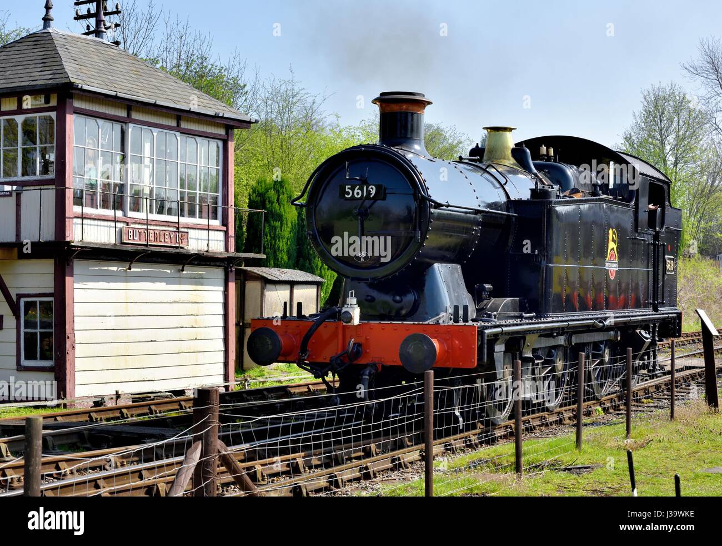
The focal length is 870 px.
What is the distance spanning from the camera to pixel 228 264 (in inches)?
648

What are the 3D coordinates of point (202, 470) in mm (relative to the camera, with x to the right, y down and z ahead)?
(-968, 1203, 5328)

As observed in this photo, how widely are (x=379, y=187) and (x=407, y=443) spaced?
291cm

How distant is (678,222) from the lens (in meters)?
16.0

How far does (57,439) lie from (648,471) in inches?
241

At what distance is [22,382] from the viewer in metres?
13.9

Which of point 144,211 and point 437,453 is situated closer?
point 437,453

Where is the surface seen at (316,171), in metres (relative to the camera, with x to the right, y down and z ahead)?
(-0.52, -1.20, 10.33)

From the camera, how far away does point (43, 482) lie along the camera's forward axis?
23.7 ft

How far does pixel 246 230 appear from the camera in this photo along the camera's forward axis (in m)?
21.1

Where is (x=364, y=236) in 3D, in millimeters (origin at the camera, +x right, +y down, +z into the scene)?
(35, -419, 10039)

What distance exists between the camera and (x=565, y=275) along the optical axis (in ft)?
37.5

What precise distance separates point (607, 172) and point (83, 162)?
8.27 m

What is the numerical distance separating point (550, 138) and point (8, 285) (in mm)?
8984

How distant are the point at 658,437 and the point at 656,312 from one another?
17.7 ft

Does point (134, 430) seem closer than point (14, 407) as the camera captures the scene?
Yes

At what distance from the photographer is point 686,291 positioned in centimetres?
3244

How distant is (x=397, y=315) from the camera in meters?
10.1

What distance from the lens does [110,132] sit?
14.5 meters

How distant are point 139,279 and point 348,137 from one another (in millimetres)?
25046

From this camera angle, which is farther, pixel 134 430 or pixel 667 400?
pixel 667 400
